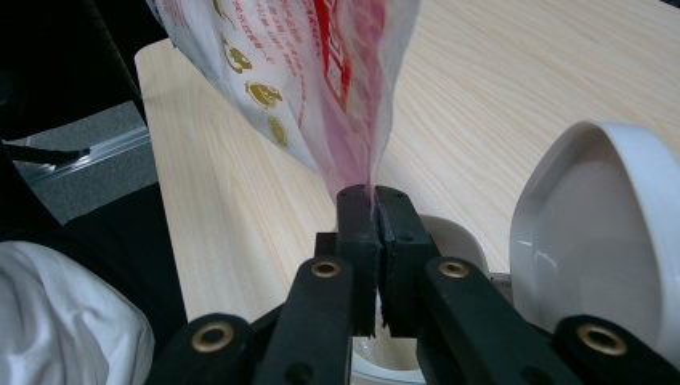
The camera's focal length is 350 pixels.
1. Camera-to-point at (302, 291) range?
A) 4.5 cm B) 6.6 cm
B)
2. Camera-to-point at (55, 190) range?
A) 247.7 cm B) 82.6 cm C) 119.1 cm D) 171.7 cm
C)
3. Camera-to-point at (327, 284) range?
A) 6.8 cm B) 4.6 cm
A)
